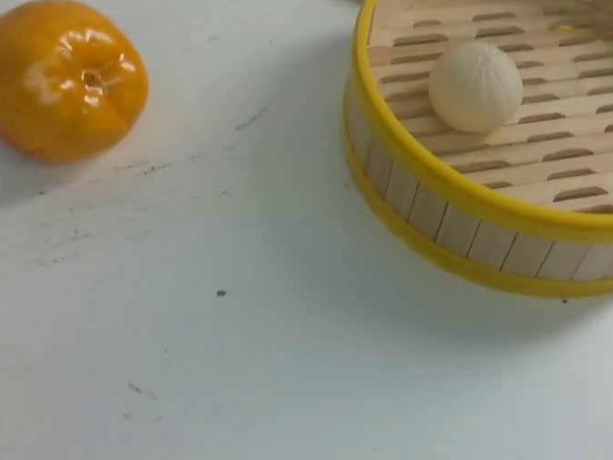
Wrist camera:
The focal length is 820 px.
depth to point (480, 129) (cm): 42.0
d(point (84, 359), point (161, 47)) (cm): 20.8
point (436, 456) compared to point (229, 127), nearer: point (436, 456)
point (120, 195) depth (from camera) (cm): 43.6
